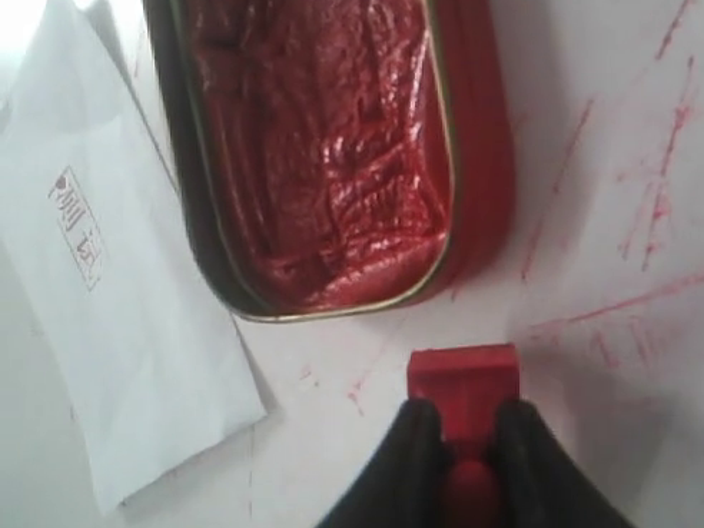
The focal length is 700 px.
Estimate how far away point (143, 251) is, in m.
0.224
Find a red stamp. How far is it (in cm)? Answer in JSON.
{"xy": [77, 223], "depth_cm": 24.4}
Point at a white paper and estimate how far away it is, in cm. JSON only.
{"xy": [145, 342], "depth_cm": 23.1}
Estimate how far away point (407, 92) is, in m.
0.146
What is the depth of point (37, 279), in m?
0.265
